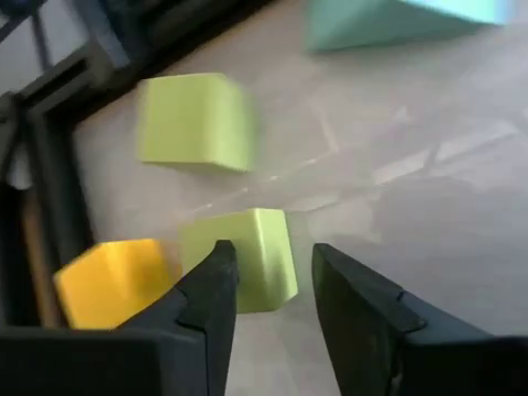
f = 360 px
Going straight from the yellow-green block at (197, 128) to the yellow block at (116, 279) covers 6.0 centimetres.
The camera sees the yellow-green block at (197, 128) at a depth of 10.8 centimetres.
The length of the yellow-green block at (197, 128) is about 4.3 centimetres.
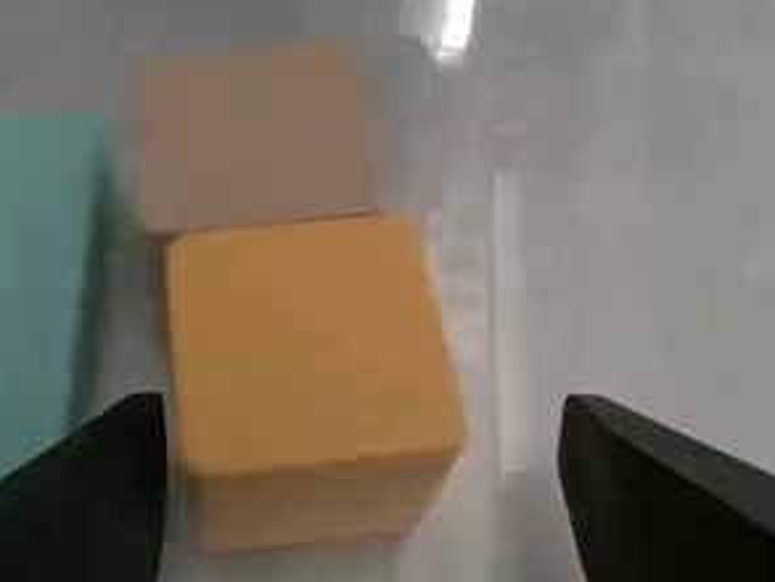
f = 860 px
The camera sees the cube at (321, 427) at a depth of 9.0 centimetres.
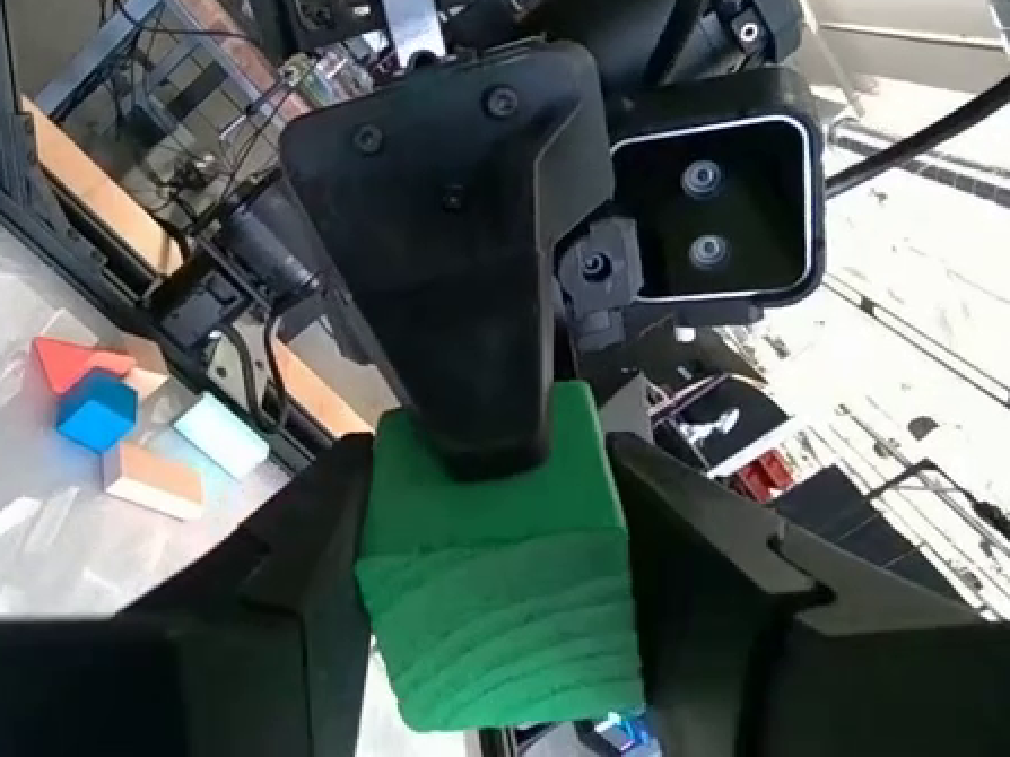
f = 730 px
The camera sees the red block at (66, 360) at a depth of 42.3 centimetres.
